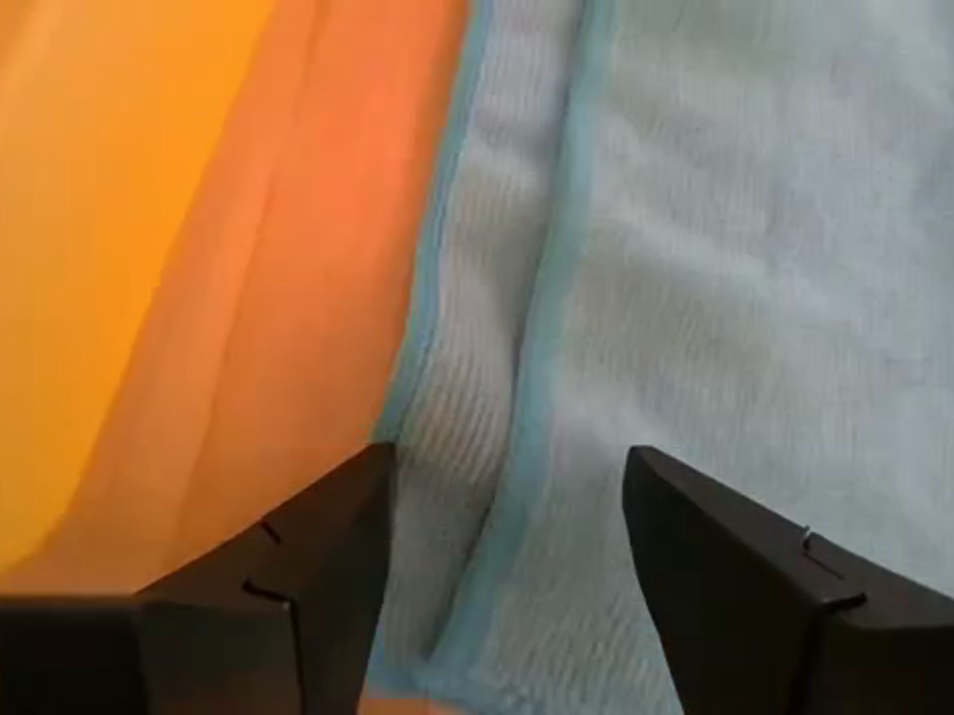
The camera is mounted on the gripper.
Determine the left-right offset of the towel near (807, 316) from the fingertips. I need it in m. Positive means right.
0.066
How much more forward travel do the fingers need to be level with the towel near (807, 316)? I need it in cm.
3.7
